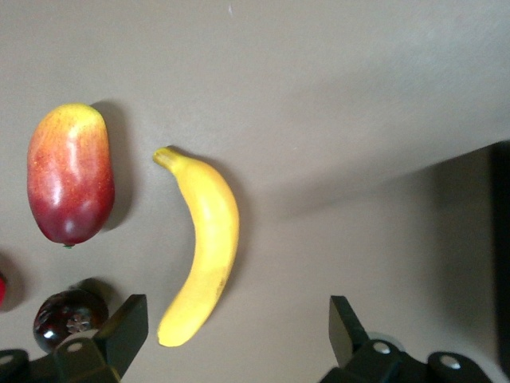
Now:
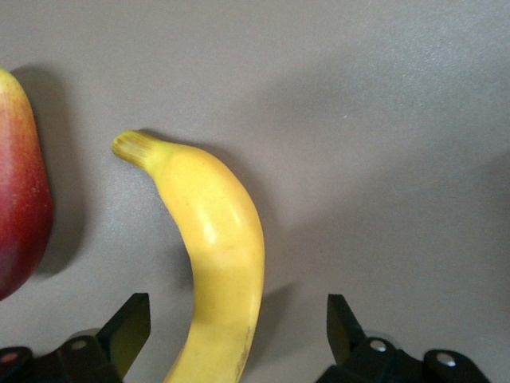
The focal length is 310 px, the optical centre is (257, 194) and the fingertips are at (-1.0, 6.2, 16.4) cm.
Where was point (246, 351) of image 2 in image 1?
[223, 280]
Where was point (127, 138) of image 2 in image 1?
[162, 152]
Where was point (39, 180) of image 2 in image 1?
[110, 174]
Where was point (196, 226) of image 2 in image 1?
[199, 208]
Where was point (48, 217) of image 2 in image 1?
[112, 195]
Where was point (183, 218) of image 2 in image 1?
[192, 203]
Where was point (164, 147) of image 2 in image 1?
[183, 160]
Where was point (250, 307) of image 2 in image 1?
[227, 256]
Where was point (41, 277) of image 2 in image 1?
[102, 230]
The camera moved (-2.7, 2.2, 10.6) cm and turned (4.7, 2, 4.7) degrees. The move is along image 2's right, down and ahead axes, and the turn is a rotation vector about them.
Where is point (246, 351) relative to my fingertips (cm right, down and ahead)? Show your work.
Same point in image 1: (223, 280)
Lens distortion: small
Corrected for the turn = (223, 280) rotated by (-4.7, -2, -4.7) degrees = (219, 312)
Shift in y = 312 − 351 = -39 px
Pixels from centre = 312 − 194 = 118 px
Depth = (focal length × move down − pixels from centre × move ahead) ÷ shift = (310 × 2.2 − 118 × 10.6) ÷ (-39) = (682 − 1250.8) ÷ (-39) = -568.8 ÷ (-39) = 14.6 cm
Right of the camera = (x − centre x) × depth ÷ focal length = (246 − 257) × 14.6 ÷ 310 = -0.5 cm
Down from the camera = (y − centre y) × depth ÷ focal length = (351 − 194) × 14.6 ÷ 310 = 7.4 cm
From the fingertips = (right, down, depth) − fingertips = (-0.5, 7.4, 14.6) − (-1.0, 6.2, 16.4) = (0.5, 1.2, -1.8) cm
Between the fingers? maybe
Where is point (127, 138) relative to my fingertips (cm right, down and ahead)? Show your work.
Same point in image 1: (162, 152)
Lens distortion: small
Corrected for the turn = (162, 152) rotated by (-4.7, -2, -4.7) degrees = (149, 186)
Shift in y = 186 − 138 = 48 px
Pixels from centre = 186 − 194 = -8 px
Depth = (focal length × move down − pixels from centre × move ahead) ÷ shift = (310 × 2.2 − (-8) × 10.6) ÷ 48 = (682 − (-84.8)) ÷ 48 = 766.8 ÷ 48 = 16.0 cm
Right of the camera = (x − centre x) × depth ÷ focal length = (127 − 257) × 16.0 ÷ 310 = -6.7 cm
Down from the camera = (y − centre y) × depth ÷ focal length = (138 − 194) × 16.0 ÷ 310 = -2.9 cm
From the fingertips = (right, down, depth) − fingertips = (-6.7, -2.9, 16.0) − (-1.0, 6.2, 16.4) = (-5.7, -9.1, -0.4) cm
Between the fingers? no
